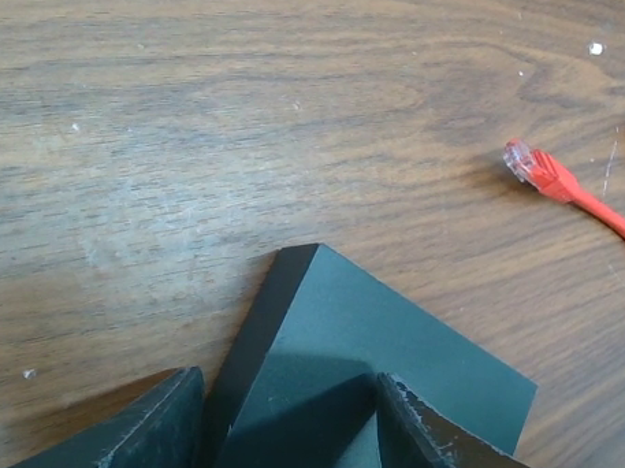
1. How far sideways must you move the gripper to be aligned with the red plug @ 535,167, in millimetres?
96 mm to the right
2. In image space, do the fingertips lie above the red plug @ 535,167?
no
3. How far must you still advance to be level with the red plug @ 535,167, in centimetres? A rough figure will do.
10 cm
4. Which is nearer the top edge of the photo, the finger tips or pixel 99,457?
the finger tips
